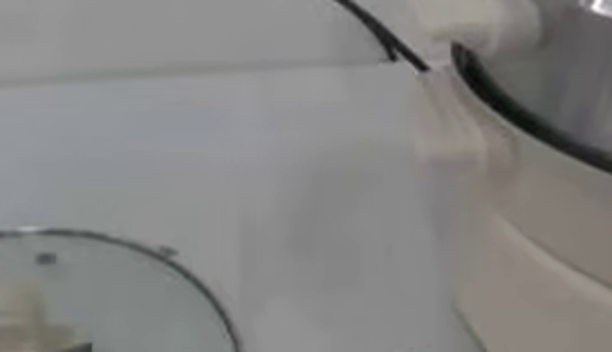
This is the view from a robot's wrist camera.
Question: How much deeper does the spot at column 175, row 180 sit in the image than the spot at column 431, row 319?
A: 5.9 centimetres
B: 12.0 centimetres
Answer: B: 12.0 centimetres

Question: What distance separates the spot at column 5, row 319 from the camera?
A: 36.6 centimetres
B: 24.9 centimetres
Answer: A: 36.6 centimetres

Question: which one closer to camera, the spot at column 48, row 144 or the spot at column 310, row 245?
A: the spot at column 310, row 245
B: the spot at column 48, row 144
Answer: A: the spot at column 310, row 245

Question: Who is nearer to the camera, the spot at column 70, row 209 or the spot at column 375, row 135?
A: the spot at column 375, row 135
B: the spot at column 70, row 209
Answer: B: the spot at column 70, row 209

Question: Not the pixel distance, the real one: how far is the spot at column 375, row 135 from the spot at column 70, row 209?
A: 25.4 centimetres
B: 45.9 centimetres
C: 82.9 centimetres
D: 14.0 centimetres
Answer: A: 25.4 centimetres

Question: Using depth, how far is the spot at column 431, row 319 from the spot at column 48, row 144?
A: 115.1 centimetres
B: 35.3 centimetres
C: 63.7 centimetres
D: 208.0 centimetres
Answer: B: 35.3 centimetres

